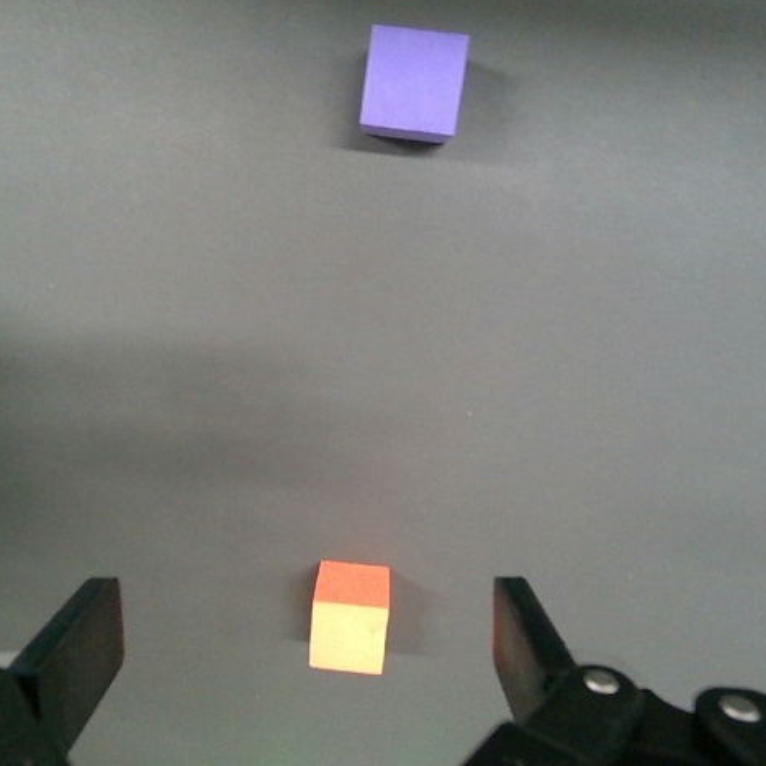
From the image, estimate how long the orange block near 351,616 really is. Roughly is fine.
Answer: approximately 86mm
The orange block near 351,616 less wide than 30mm? (yes/no)
Answer: no
If you measured from the camera, would the orange block near 351,616 or the purple block near 413,82 be closer?
Answer: the purple block
